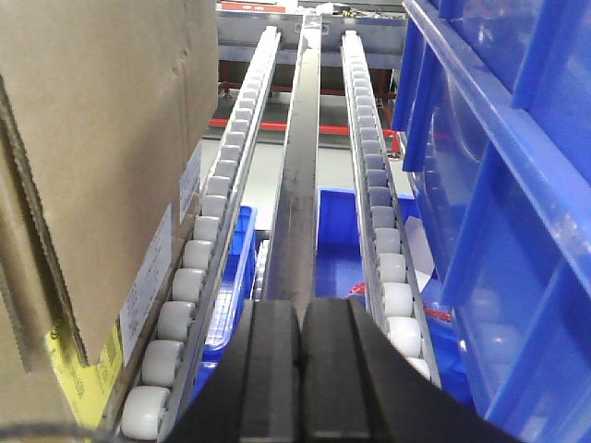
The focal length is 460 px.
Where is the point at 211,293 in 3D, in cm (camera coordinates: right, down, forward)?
(-7.0, 7.3, 38.2)

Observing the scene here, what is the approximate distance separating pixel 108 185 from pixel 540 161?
18.4 centimetres

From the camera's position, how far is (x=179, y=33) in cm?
26.8

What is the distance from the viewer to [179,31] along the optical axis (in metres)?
0.268

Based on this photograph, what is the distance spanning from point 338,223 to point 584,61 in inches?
37.65

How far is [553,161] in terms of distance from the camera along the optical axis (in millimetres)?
200

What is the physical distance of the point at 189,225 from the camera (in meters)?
0.421

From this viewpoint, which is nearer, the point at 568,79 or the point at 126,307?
the point at 568,79

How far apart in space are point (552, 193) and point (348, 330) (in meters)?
0.132

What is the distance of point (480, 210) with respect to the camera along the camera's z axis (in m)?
0.291

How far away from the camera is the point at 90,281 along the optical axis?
181 mm

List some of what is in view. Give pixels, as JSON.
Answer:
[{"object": "yellow label", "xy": [88, 370]}]

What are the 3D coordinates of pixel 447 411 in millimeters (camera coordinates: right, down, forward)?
(22, 30, 67)

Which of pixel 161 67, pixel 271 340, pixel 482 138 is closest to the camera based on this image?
pixel 271 340

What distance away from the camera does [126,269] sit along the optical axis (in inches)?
8.85

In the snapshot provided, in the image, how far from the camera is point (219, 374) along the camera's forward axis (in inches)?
3.24

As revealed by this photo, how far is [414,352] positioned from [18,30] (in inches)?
12.43

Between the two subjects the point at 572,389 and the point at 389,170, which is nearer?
the point at 572,389
